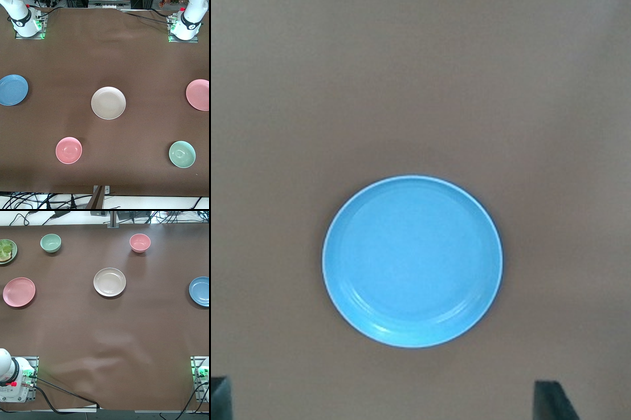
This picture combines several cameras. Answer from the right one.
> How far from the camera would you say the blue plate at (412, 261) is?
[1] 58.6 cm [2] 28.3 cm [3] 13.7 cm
[1] 58.6 cm
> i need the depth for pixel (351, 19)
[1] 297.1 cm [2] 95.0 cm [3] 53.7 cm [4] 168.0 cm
[3] 53.7 cm
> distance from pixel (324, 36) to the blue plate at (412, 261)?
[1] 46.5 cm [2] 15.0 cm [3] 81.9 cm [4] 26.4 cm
[4] 26.4 cm
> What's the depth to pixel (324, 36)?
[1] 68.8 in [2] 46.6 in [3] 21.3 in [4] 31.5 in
[3] 21.3 in
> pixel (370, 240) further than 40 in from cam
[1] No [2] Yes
[1] No
